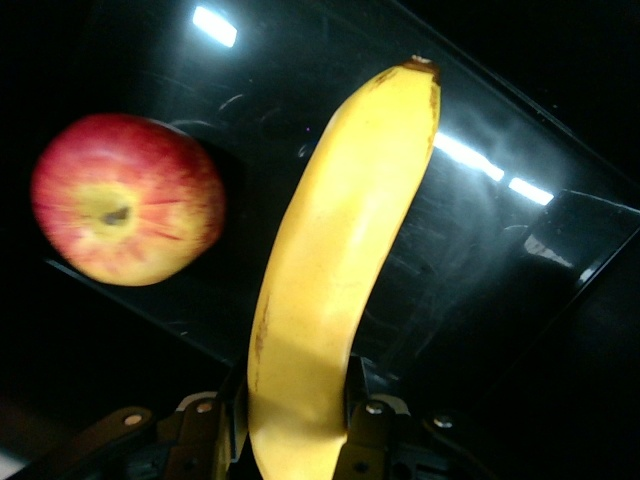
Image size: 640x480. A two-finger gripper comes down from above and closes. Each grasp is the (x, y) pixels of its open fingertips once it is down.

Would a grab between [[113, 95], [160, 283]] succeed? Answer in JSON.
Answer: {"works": true}

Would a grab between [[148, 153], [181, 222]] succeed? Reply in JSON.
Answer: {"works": false, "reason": "too_narrow"}

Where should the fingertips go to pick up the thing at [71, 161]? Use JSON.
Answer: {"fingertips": [[102, 95], [187, 282]]}

